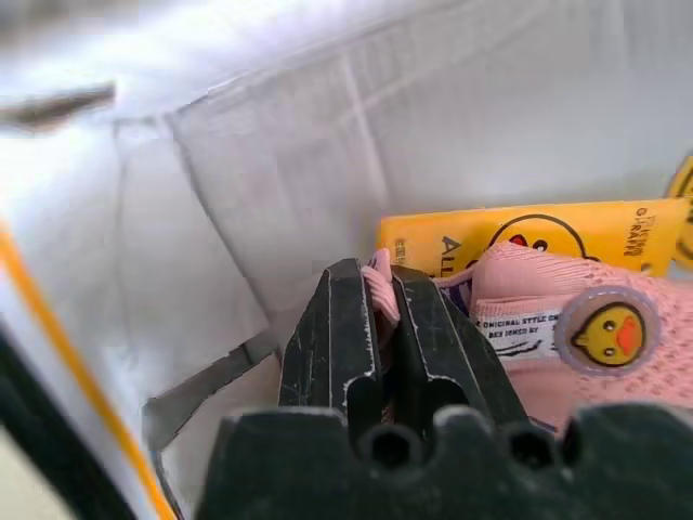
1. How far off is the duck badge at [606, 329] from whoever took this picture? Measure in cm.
9.3 cm
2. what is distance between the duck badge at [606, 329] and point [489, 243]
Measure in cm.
3.2 cm
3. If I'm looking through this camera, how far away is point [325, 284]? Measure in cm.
8.2 cm
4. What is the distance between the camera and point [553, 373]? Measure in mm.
96 mm
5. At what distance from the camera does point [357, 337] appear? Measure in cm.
6.8 cm
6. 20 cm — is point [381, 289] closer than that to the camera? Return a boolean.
true
